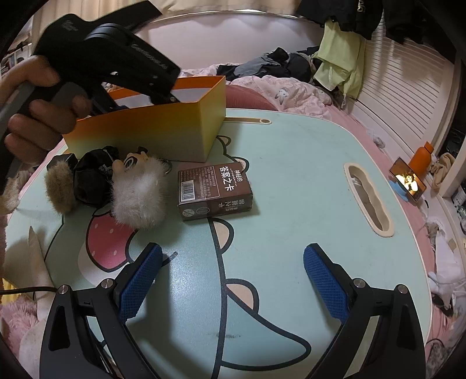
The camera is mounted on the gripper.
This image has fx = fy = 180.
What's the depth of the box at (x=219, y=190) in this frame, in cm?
The camera is 13 centimetres from the box at (x=219, y=190).
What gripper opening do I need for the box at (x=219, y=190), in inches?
Something like 2 inches.
